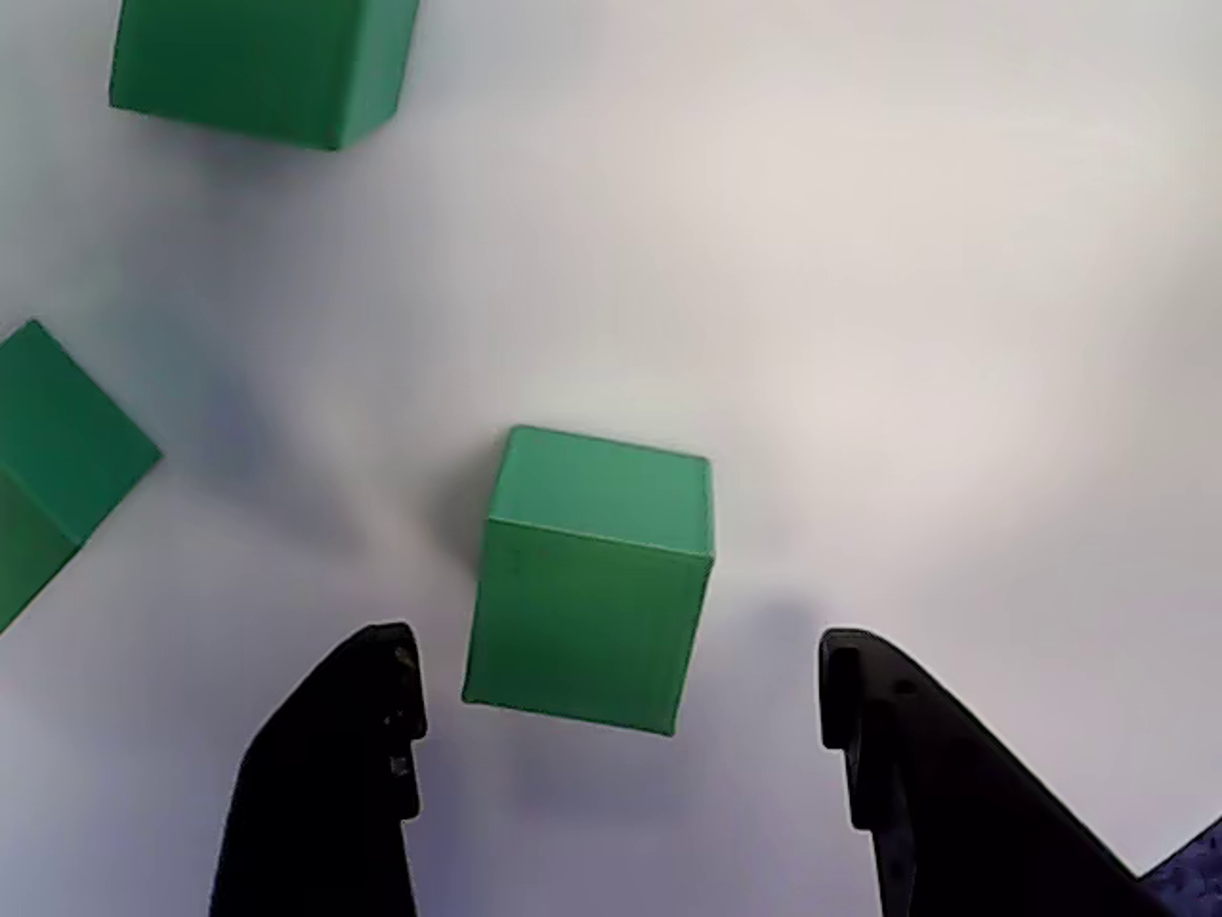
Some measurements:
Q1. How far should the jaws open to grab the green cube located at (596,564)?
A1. 2.0 cm

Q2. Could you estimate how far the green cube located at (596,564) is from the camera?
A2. 9.5 cm

